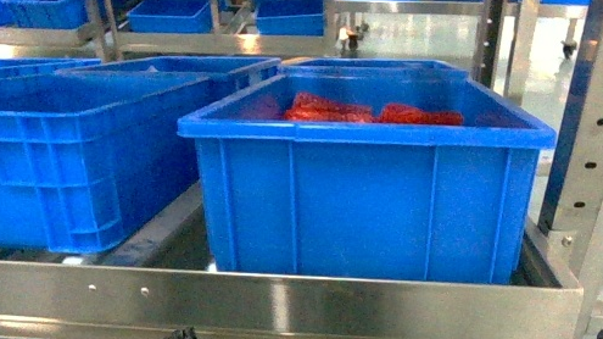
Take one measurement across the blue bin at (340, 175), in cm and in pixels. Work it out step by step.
Real size ≈ 32.0 cm
Endpoints: (202, 170), (531, 184)
Apparent size = √((531 − 202)² + (184 − 170)²) = 329 px
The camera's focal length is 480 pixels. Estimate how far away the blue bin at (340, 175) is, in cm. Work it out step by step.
Depth = focal length × real size ÷ apparent size = 480 × 32.0 ÷ 329 = 46.7 cm
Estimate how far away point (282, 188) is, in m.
0.475
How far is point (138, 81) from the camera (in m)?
0.891
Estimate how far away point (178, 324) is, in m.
0.518
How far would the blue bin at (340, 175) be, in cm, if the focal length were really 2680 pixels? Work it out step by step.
Depth = focal length × real size ÷ apparent size = 2680 × 32.0 ÷ 329 = 260.7 cm
